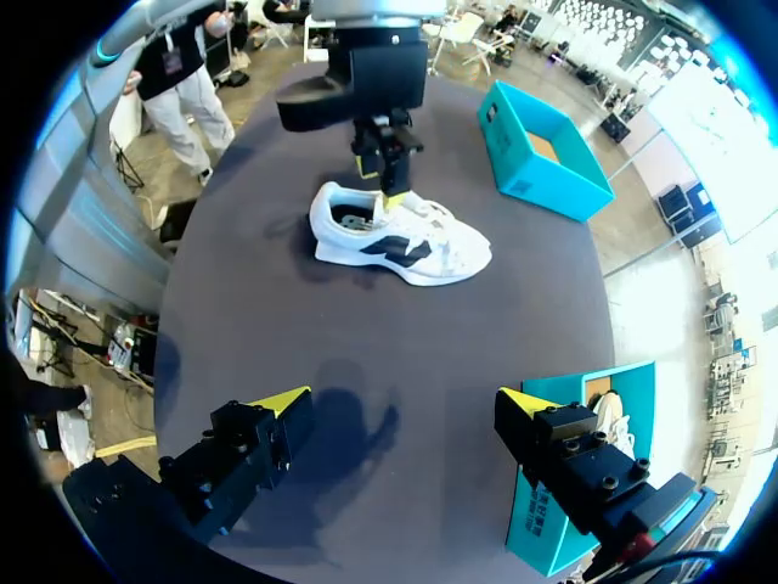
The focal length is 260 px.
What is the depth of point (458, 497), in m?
0.322
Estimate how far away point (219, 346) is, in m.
0.310
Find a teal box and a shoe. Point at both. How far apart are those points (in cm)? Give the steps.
Teal box: pixel (571, 187), depth ≈ 46.1 cm
Shoe: pixel (417, 240), depth ≈ 34.2 cm
Difference in the image plane ≈ 40.8 cm
Depth difference = 46.1 - 34.2 = 11.9 cm
Total distance = √(difference in the image plane² + depth difference²) = √(40.8² + 11.9²) = 42.5 cm
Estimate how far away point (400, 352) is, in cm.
37.4
